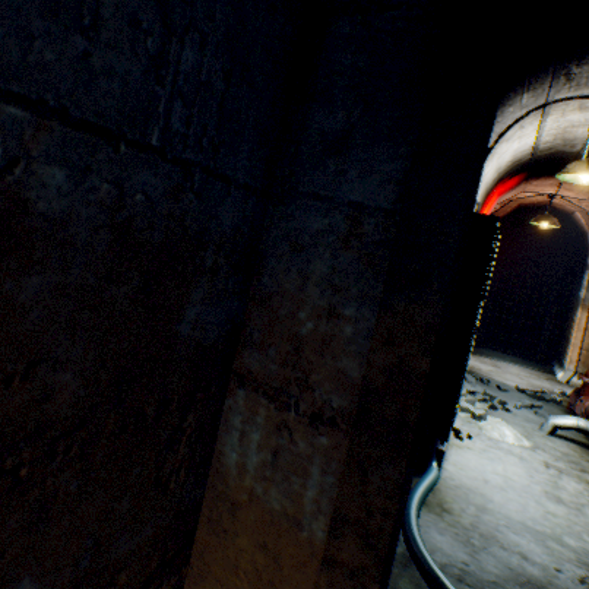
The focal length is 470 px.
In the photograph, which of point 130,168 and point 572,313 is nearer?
point 130,168

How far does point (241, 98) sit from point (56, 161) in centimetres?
33

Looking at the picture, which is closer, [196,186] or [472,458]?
[196,186]

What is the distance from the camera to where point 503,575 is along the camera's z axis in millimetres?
2908

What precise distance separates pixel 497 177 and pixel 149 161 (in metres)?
5.86

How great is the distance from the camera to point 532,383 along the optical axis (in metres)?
8.28

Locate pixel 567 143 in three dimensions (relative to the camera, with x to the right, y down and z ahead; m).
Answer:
(2.84, -1.64, 5.15)

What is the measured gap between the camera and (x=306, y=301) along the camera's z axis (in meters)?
0.79

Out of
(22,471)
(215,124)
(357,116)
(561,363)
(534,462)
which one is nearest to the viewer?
(22,471)

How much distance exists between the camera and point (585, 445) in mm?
5694

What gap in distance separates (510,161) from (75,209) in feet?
18.6

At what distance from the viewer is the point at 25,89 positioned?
0.34 meters

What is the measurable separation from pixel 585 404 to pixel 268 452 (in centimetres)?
631

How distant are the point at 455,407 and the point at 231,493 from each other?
335 cm

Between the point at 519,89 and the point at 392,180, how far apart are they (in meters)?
3.08

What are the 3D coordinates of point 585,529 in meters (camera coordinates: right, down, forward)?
(1.91, 1.52, 3.72)

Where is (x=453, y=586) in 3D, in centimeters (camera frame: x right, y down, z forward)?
(71, 132, 253)

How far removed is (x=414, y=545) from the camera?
108 inches

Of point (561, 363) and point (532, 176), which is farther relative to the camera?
point (561, 363)

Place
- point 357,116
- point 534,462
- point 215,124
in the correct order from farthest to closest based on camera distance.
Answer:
point 534,462
point 357,116
point 215,124

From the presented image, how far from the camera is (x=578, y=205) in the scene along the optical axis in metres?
8.42

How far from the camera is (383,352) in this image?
2.35 ft

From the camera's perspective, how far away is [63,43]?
14.1 inches
